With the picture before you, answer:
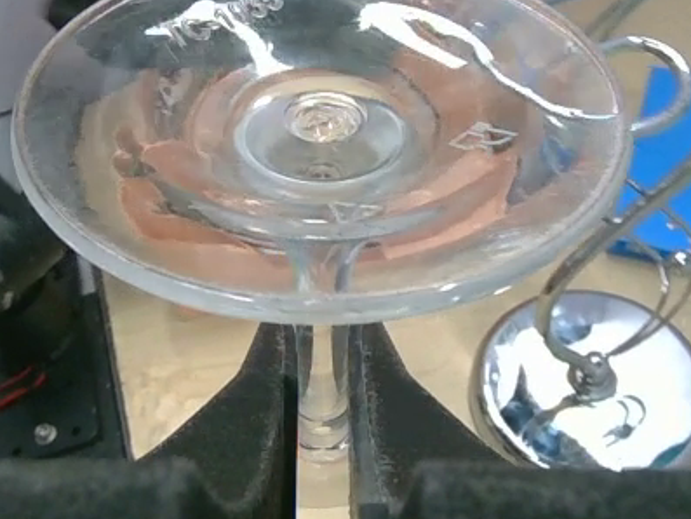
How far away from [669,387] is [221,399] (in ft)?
1.410

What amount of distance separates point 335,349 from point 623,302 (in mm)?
437

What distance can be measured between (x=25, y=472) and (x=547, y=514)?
23 mm

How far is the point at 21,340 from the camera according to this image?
1.677 feet

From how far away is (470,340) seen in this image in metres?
0.524

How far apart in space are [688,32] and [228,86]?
28.37 inches

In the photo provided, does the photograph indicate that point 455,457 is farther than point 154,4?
No

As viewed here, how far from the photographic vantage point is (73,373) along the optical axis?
53.0 cm

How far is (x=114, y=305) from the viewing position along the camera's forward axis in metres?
0.580

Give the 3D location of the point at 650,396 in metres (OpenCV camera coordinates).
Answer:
(0.186, 0.083, 0.464)

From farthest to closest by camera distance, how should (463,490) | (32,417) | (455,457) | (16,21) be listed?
1. (16,21)
2. (32,417)
3. (455,457)
4. (463,490)

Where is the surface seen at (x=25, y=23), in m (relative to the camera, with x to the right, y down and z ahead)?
(-0.297, -0.218, 0.690)

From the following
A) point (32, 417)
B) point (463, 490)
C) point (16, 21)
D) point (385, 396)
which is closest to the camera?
point (463, 490)

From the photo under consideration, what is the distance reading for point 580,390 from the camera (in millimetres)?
464

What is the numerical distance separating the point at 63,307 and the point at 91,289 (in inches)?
2.06

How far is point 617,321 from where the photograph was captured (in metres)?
0.499

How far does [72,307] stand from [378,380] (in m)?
0.499

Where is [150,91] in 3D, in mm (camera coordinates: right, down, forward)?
(-25, -21, 95)

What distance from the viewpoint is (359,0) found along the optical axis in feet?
0.354

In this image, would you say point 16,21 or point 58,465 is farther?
point 16,21

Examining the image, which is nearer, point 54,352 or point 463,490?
point 463,490

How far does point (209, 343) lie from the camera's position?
54.7cm

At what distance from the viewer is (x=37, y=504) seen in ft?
0.109
